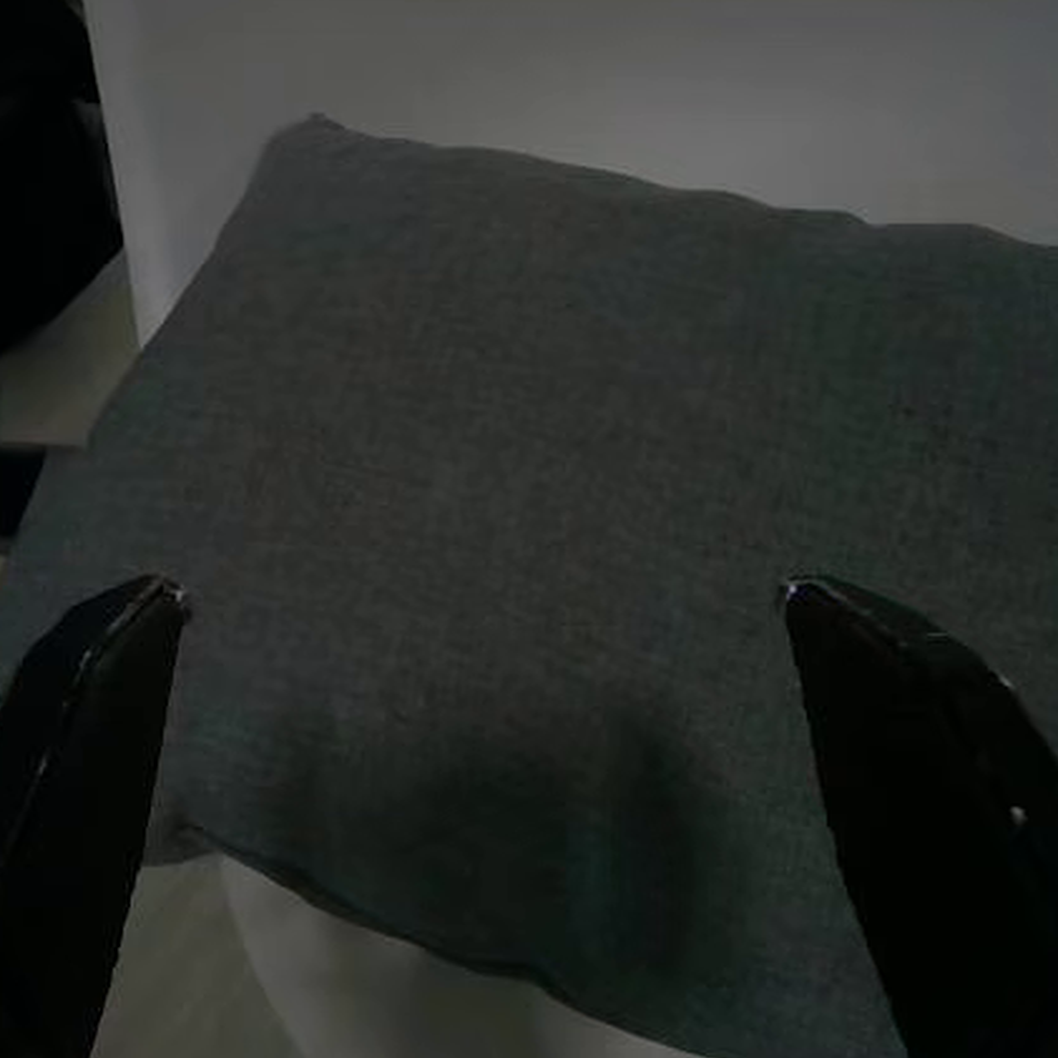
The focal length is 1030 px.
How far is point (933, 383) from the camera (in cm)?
24.2
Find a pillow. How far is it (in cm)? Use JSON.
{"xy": [609, 554], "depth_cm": 23.8}
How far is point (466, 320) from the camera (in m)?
0.276
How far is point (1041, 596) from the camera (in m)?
0.220
